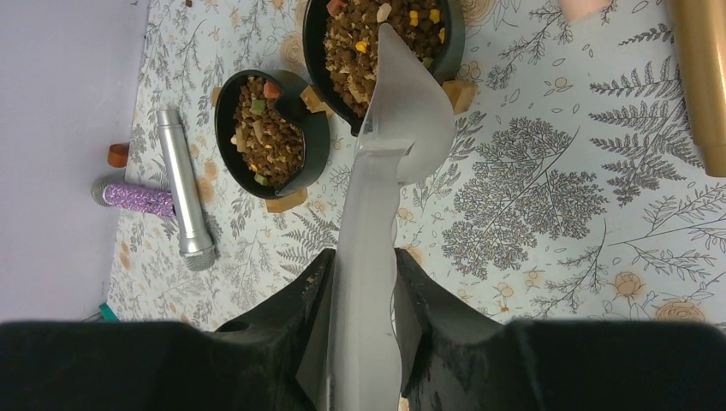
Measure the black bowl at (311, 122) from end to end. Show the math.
Physical size ≈ 12.8 cm
Opposite edges: (272, 70), (272, 199)
Apparent size = 199 − 70 = 129 px
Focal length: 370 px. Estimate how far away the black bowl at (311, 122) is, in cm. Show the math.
Depth = focal length × physical size / apparent size = 370 × 12.8 / 129 = 36.7 cm
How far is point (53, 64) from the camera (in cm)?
46.3
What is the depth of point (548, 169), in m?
0.286
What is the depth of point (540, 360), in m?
0.031
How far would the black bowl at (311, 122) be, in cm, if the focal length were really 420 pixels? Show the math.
Depth = focal length × physical size / apparent size = 420 × 12.8 / 129 = 41.7 cm
